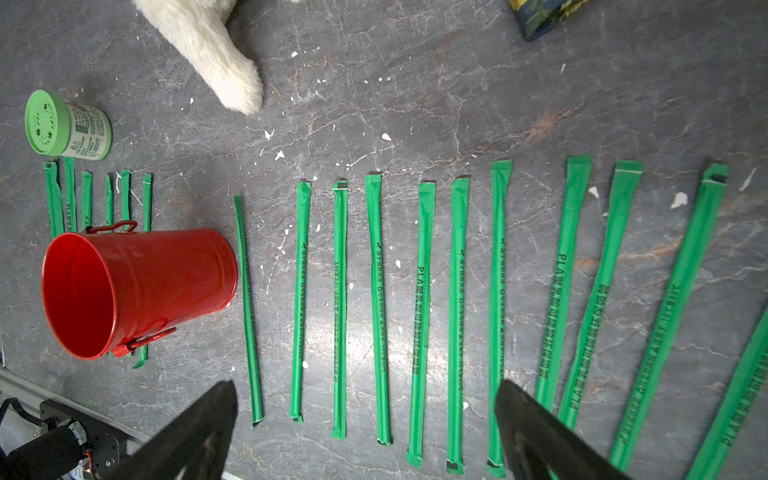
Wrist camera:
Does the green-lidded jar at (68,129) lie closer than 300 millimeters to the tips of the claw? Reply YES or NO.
NO
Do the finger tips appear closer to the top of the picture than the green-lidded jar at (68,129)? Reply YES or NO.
NO
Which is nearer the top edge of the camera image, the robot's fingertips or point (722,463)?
the robot's fingertips
